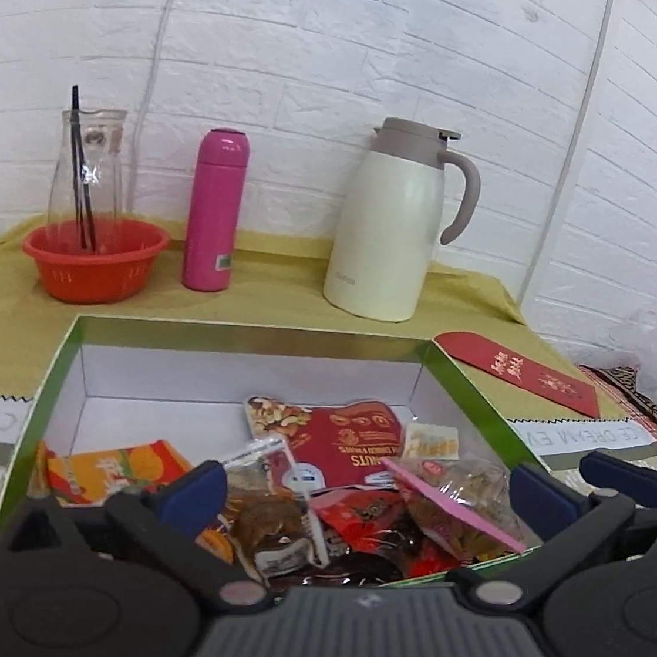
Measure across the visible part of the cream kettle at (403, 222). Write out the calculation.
Actual size: about 14.8 cm
Endpoints: (344, 203), (453, 239)
Apparent size = sqrt((453 - 344)^2 + (239 - 203)^2) = 115 px
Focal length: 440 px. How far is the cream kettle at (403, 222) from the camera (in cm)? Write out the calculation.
Depth = focal length * actual size / apparent size = 440 * 14.8 / 115 = 56.6 cm
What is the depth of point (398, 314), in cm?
58.4
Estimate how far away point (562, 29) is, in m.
0.533
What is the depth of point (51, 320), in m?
0.357
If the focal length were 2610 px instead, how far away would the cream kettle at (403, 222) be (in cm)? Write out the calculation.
Depth = focal length * actual size / apparent size = 2610 * 14.8 / 115 = 335.9 cm
